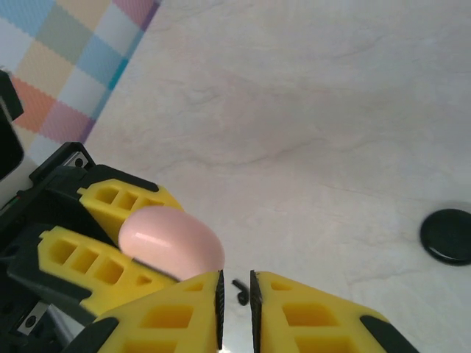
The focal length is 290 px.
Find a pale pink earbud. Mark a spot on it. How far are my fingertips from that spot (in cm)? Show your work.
Where the fingertips would meet: at (236, 286), depth ≈ 9.3 cm
Pale pink earbud: at (163, 237), depth ≈ 11.7 cm
Ahead = object depth − fingertip depth = 11.7 − 9.3 = 2.4 cm
Right of the fingertips ≈ -2.9 cm
Down from the fingertips ≈ -1.1 cm
Straight-line distance = √(ahead² + right² + down²) = √(2.4² + (-2.9)² + (-1.1)²) = 3.9 cm
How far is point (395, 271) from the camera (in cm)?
27.3
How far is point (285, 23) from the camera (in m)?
0.455
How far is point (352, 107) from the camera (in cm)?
35.0
